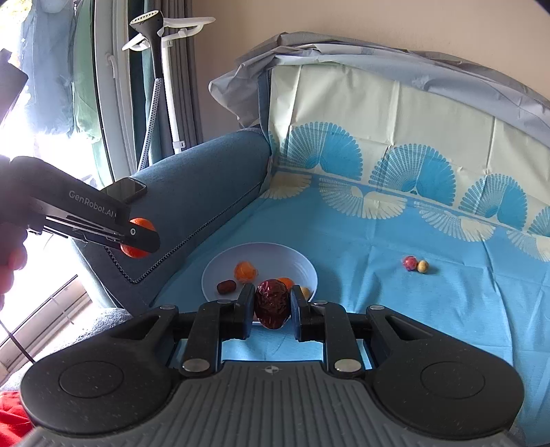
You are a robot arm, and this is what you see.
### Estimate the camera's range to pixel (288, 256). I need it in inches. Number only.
19.1

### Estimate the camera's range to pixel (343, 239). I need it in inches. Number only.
21.9

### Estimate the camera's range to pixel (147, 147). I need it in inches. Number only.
30.7

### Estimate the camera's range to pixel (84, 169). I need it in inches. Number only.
57.9

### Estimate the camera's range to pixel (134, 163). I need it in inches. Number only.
41.5

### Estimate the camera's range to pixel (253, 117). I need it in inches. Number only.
32.9

